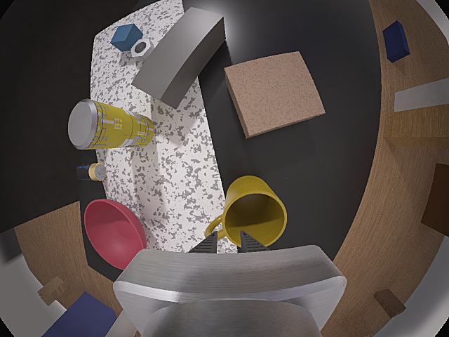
Which way must you shift to be aligned with the mug: left or right?
Options: right | left
right
from the fingertips, is the battery under 20 in away
Options: Yes | No
Yes
Which is closer to the manipulator's fingertips, the bowl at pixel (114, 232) or the cube at pixel (126, 36)?
Options: the cube | the bowl
the bowl
Does the end effector need a leftward or rightward shift to align with the box at pixel (273, 93)?
Options: right | left
right
Find the offset of the block at pixel (181, 56) from the fingertip point, expressed in the gripper frame.
Options: right 2 in / down 7 in / forward 3 in | left 2 in / down 7 in / forward 3 in | right 2 in / up 7 in / forward 3 in | left 2 in / up 7 in / forward 3 in
left 2 in / up 7 in / forward 3 in
